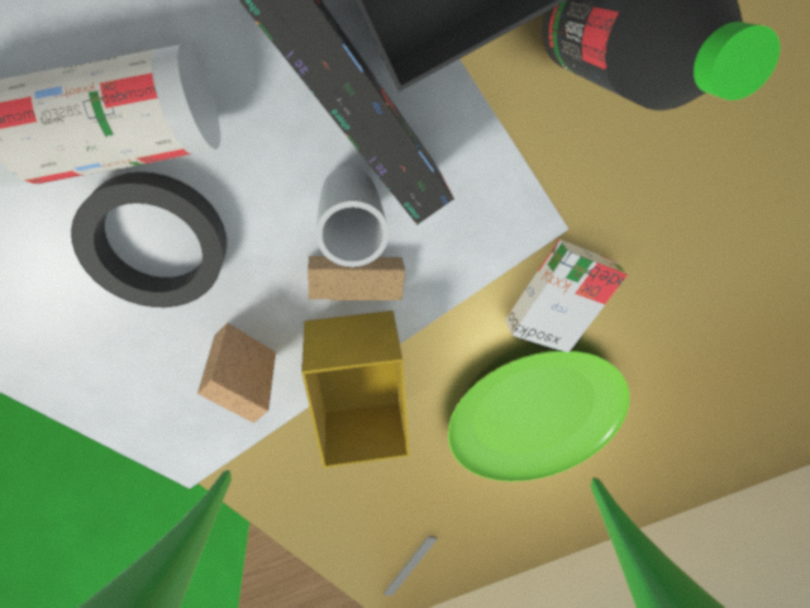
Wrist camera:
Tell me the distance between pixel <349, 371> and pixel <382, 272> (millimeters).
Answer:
132
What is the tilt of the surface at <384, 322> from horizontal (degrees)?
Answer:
90
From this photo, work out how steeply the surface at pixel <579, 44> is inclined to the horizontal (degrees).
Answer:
90
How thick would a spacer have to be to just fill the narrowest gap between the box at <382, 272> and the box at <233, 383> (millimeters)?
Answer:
77
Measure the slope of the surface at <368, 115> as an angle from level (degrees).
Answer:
0
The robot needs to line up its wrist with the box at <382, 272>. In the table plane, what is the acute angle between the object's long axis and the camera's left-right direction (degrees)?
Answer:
5
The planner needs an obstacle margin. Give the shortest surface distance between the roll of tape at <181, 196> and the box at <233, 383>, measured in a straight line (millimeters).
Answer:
43
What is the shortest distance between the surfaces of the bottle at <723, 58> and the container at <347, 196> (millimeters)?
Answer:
153
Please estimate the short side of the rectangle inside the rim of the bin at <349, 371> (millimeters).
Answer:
79
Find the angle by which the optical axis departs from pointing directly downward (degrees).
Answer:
35
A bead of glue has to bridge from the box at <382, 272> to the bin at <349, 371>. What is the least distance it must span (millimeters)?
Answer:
26
